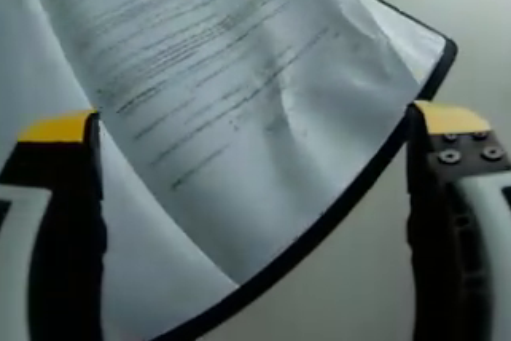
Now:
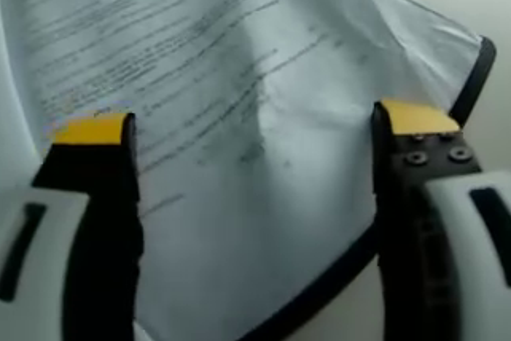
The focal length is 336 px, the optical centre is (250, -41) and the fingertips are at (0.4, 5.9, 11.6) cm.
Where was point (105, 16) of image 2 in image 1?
[145, 11]
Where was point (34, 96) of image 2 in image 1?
[92, 81]
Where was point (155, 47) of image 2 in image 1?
[190, 38]
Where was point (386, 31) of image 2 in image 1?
[376, 27]
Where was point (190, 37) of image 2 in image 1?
[219, 31]
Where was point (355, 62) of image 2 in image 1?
[350, 50]
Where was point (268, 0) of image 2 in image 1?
[281, 3]
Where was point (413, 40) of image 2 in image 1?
[396, 40]
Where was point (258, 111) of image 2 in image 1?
[280, 94]
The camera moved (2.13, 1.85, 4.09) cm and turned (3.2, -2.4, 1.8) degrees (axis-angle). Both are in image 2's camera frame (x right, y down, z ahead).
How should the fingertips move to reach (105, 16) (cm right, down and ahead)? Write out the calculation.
Same point in image 1: (145, 11)
Lens distortion: too large to triangulate
Depth ≈ 17.3 cm
Right of the camera ≈ -8.1 cm
Down from the camera ≈ 3.2 cm
From the fingertips = (right, down, depth) − fingertips = (-8.1, 3.2, 17.3) − (0.4, 5.9, 11.6) = (-8.5, -2.7, 5.7) cm
If I closed now, would that point be between the fingertips? no
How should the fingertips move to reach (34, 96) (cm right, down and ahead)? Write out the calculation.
Same point in image 1: (92, 81)
Lens distortion: too large to triangulate
Depth ≈ 12.4 cm
Right of the camera ≈ -10.2 cm
Down from the camera ≈ 6.4 cm
From the fingertips = (right, down, depth) − fingertips = (-10.2, 6.4, 12.4) − (0.4, 5.9, 11.6) = (-10.6, 0.5, 0.8) cm
If I closed now, would that point be between the fingertips? no
